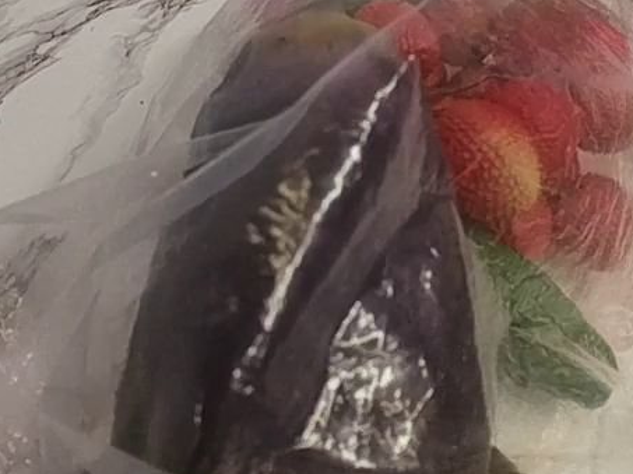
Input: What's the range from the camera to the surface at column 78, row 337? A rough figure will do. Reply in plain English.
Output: 15cm or so.
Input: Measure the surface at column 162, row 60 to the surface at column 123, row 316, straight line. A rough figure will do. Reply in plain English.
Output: Looks like 14cm.
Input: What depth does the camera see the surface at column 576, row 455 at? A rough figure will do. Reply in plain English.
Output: Somewhere near 14cm.
